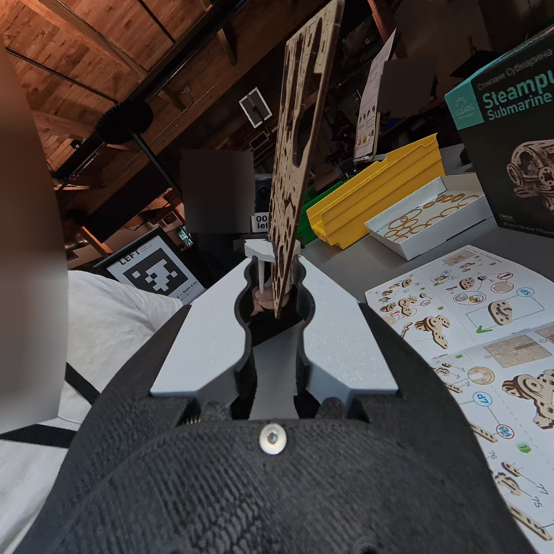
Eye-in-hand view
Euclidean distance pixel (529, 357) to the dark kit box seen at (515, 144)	7.2 in
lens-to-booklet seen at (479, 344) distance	7.5 in
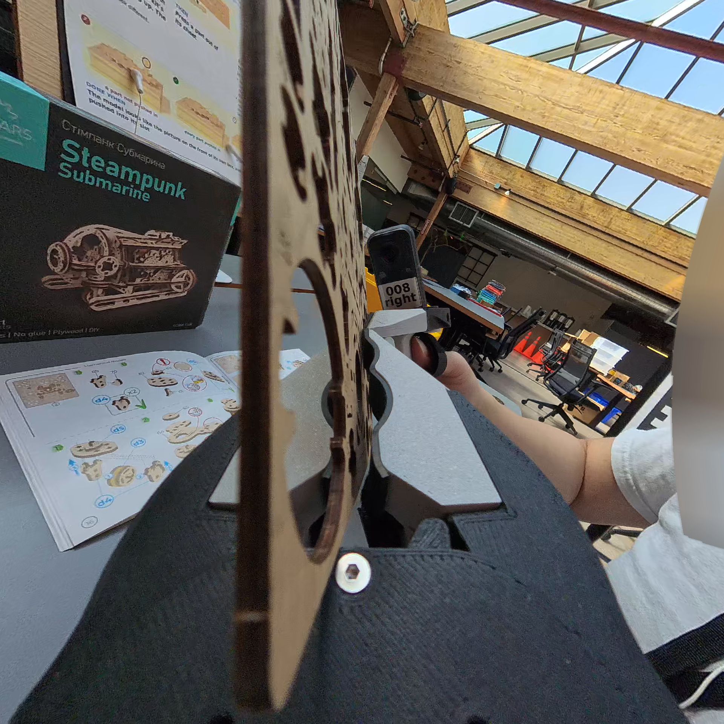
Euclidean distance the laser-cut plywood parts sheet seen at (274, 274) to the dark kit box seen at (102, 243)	11.5 in
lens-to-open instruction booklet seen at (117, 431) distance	8.1 in
